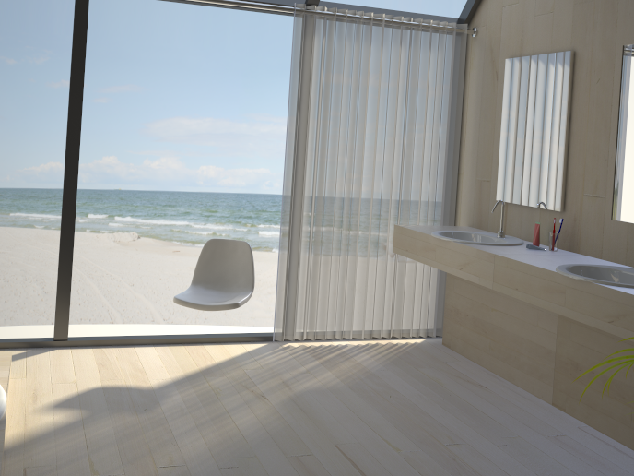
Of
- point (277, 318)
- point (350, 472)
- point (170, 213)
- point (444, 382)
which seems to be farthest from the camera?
point (170, 213)

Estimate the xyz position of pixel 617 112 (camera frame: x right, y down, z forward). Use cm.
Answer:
(149, -62, 396)

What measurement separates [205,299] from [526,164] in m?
1.97

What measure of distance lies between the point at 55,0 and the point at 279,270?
10844mm

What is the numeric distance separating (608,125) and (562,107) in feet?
1.23

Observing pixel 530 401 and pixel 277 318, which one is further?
pixel 277 318

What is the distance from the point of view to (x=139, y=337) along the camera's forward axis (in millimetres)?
4989

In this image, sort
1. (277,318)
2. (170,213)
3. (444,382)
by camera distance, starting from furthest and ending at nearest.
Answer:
(170,213) > (277,318) > (444,382)

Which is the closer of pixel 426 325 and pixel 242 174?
pixel 426 325

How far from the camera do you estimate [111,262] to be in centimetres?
1497

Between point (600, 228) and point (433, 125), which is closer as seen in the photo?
point (600, 228)

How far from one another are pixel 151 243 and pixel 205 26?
409 centimetres

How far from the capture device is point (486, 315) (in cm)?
489

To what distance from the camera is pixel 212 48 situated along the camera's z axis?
1482 cm

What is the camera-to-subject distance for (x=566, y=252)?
14.1 feet

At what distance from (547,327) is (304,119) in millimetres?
1875

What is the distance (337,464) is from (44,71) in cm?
1240

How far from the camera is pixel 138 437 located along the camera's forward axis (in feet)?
11.6

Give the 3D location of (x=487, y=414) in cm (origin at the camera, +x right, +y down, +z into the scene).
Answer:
(83, 85, 408)

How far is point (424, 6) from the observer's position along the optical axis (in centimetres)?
1500

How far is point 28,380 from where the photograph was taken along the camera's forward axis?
4185 millimetres

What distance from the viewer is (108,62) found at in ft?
47.4

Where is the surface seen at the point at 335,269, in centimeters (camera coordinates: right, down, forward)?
(12, 20, 518)
